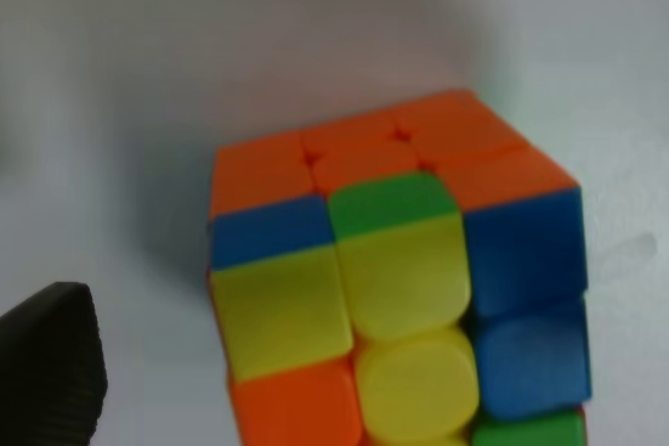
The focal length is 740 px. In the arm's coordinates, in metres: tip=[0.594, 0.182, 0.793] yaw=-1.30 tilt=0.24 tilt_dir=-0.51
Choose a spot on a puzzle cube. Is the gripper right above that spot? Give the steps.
Puzzle cube: at (397, 275)
Where the gripper would land: (404, 328)
Offset right in the image ≈ -0.003 m
Offset up in the image ≈ 0.013 m
Image right, in the arm's axes = (cos(yaw), sin(yaw)) = (cos(-1.30), sin(-1.30)) = (0.267, -0.964)
Image up, in the arm's axes = (-sin(yaw), cos(yaw)) = (0.964, 0.267)
Move = offset right · image right + offset up · image up = -0.003 · (0.267, -0.964) + 0.013 · (0.964, 0.267) = (0.012, 0.006) m
New position = tip + move = (0.594, 0.182) + (0.012, 0.006) = (0.606, 0.188) m
Length of the move = √(0.012² + 0.006²) = 0.013 m
Lined up (within 0.02 m)? 0.013 < 0.02, so yes
